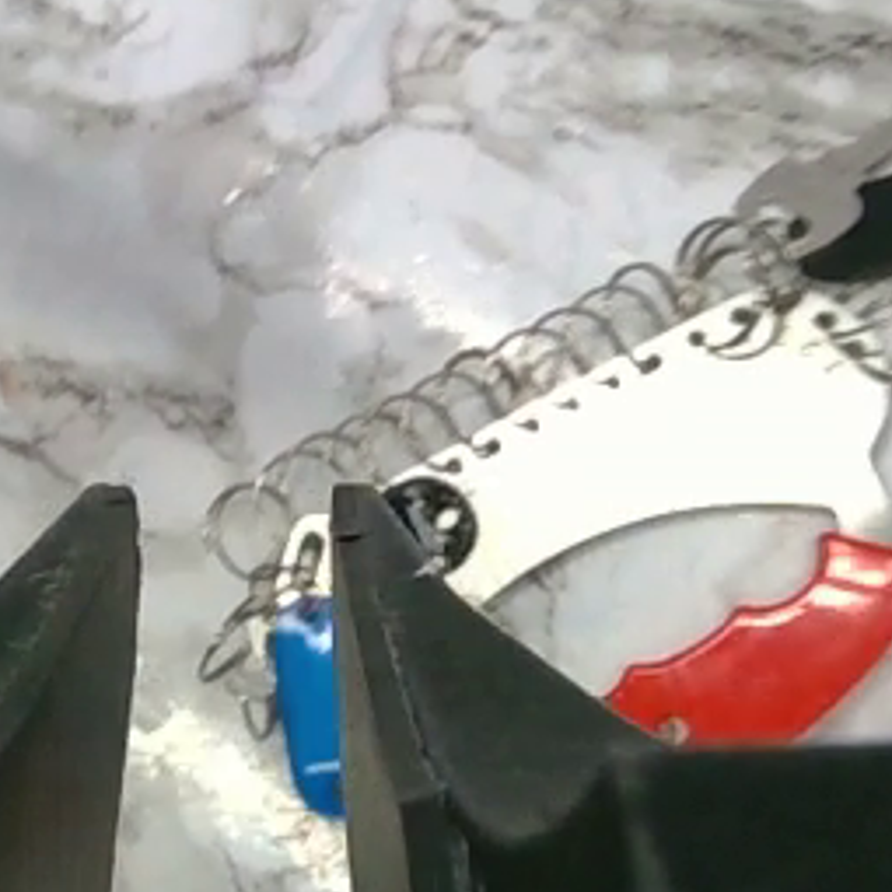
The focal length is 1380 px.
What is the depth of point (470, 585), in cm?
30.4
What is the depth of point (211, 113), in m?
0.374
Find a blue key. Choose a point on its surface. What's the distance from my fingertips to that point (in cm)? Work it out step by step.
Where the fingertips would meet: pixel (229, 522), depth ~ 14.9 cm
Blue key: pixel (302, 645), depth ~ 30.6 cm
Forward = object depth - fingertip depth = 30.6 - 14.9 = 15.7 cm
Right of the fingertips ~ 1.0 cm
Down from the fingertips ~ 4.8 cm
Total distance = sqrt(forward**2 + right**2 + down**2) = sqrt(15.7**2 + 1.0**2 + 4.8**2) = 16.4 cm
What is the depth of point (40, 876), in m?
0.091
